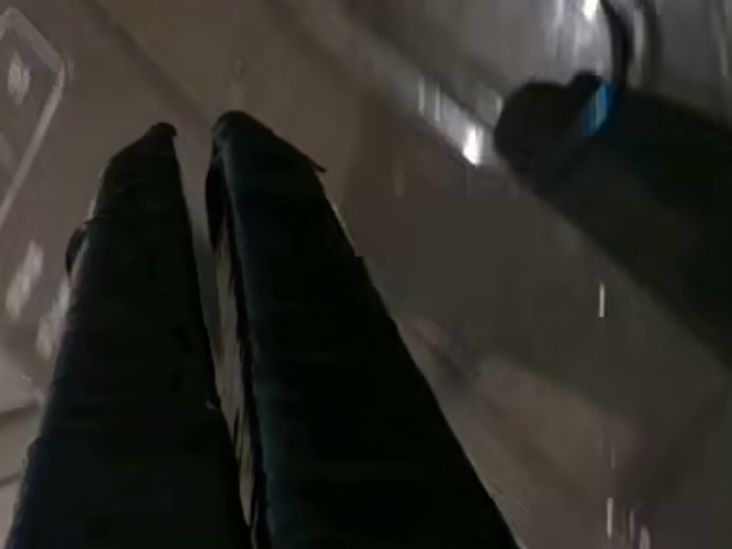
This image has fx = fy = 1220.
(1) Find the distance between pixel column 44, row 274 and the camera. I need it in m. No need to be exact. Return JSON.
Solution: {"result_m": 0.21}
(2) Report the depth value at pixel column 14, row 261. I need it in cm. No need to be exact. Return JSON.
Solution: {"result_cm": 22}
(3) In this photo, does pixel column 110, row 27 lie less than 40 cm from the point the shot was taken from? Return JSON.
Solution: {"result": true}
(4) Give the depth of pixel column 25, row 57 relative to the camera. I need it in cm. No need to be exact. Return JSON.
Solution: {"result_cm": 21}
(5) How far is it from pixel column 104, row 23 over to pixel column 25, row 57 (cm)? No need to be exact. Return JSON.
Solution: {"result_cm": 2}
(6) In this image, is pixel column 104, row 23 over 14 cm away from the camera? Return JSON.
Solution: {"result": true}
